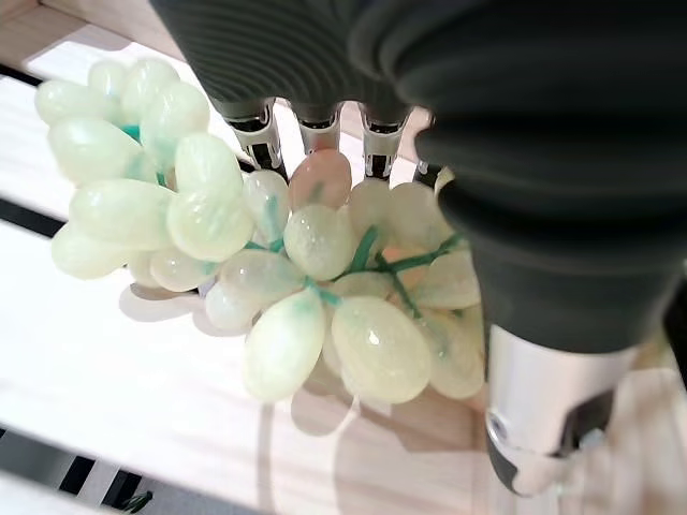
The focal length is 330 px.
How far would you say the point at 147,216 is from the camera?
0.109 meters

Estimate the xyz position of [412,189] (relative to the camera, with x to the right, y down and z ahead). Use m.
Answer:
(0.022, -0.032, 0.120)

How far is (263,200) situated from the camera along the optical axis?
116 mm

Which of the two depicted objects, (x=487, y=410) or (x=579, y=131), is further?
(x=487, y=410)

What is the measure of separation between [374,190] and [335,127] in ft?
0.106

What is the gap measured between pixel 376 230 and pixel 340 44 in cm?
6.2

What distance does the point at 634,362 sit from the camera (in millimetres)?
98

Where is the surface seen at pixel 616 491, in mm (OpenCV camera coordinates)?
(76, 61, 95)

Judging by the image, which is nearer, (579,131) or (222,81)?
(579,131)

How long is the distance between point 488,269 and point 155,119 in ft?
0.401

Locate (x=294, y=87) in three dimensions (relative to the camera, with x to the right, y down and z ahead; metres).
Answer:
(-0.013, -0.044, 0.078)

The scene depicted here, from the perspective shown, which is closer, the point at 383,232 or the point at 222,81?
the point at 222,81

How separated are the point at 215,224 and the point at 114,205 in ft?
0.101

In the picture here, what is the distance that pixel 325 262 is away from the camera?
11.1 centimetres

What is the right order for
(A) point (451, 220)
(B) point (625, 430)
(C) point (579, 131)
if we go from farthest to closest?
(B) point (625, 430) → (A) point (451, 220) → (C) point (579, 131)

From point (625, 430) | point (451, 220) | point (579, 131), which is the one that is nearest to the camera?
point (579, 131)

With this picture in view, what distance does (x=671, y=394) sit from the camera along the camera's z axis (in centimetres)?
9.0

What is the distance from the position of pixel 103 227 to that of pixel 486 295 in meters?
0.112

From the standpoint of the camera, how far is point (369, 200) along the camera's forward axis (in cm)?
11.9

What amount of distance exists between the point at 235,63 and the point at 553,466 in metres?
0.110

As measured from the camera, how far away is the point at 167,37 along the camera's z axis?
7.32 inches

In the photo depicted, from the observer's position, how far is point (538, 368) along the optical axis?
64mm

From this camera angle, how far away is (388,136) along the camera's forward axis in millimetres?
129
